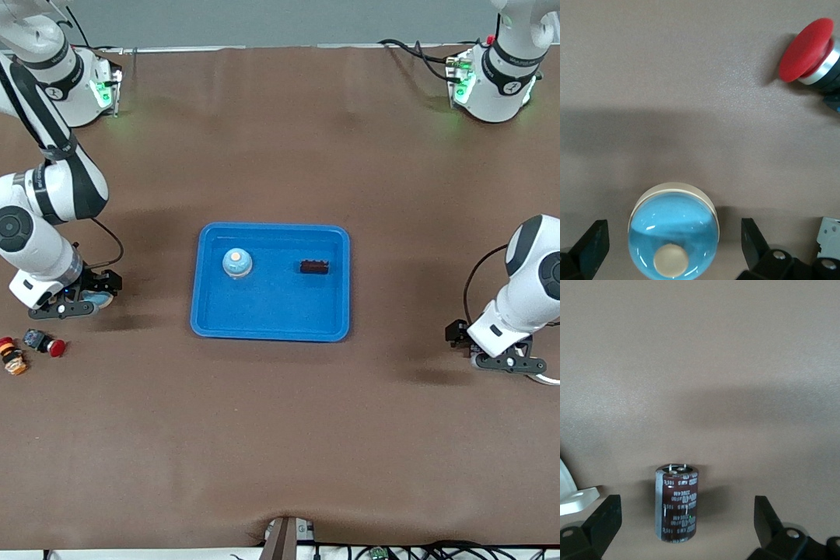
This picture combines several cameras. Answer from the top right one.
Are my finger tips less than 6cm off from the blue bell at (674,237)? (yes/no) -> Yes.
